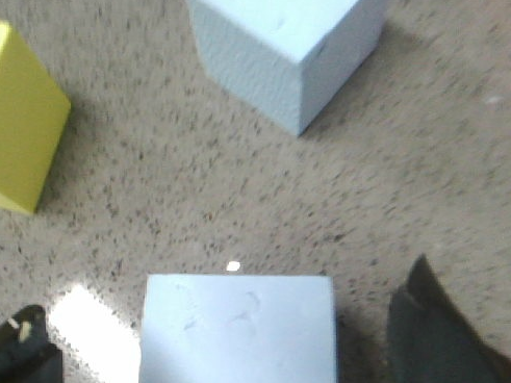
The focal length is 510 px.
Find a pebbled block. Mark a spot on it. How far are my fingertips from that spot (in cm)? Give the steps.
Where the fingertips would meet: pixel (222, 338), depth: about 11.7 cm
Pebbled block: pixel (290, 28), depth: about 18.8 cm
Ahead = object depth - fingertip depth = 18.8 - 11.7 = 7.1 cm
Right of the fingertips: about 2.7 cm
Down from the fingertips: about -9.4 cm
Distance = sqrt(ahead^2 + right^2 + down^2) = sqrt(7.1^2 + 2.7^2 + (-9.4)^2) = 12.1 cm
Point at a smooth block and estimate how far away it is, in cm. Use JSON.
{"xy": [238, 367], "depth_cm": 15.0}
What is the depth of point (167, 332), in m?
0.155
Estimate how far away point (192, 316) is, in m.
0.156
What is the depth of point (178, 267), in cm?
22.6
